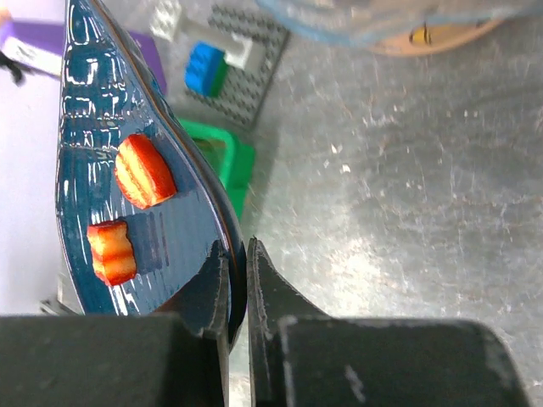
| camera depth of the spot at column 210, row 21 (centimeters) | 48 |
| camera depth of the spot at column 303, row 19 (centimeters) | 25 |
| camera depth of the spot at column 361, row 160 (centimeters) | 38 |
